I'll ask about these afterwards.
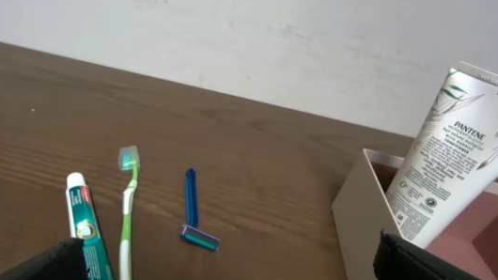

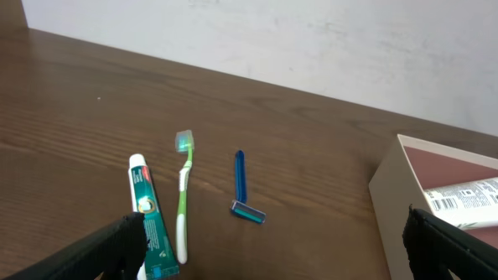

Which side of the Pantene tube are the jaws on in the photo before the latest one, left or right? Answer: left
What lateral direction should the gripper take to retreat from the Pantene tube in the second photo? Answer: left
